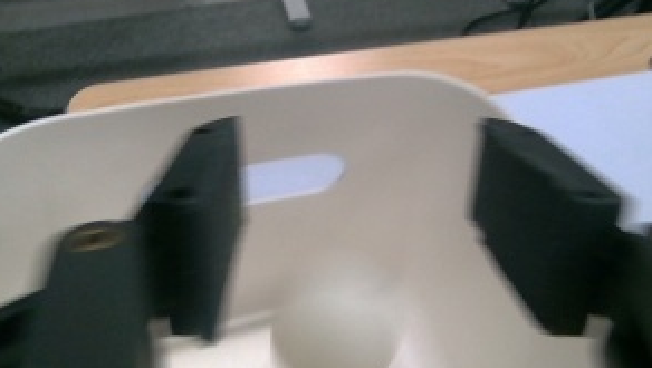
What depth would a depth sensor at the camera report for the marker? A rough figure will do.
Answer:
I can't find the marker in this picture.
